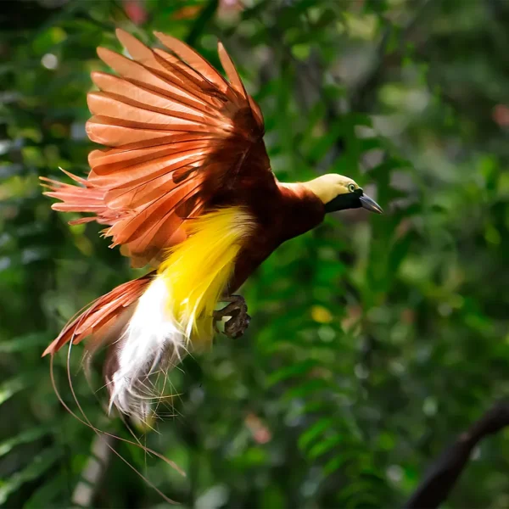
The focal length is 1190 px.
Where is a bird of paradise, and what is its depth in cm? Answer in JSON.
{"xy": [181, 209], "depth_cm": 107.1}
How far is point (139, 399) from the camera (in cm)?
109.7
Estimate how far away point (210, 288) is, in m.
1.067
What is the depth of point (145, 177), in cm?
102.8
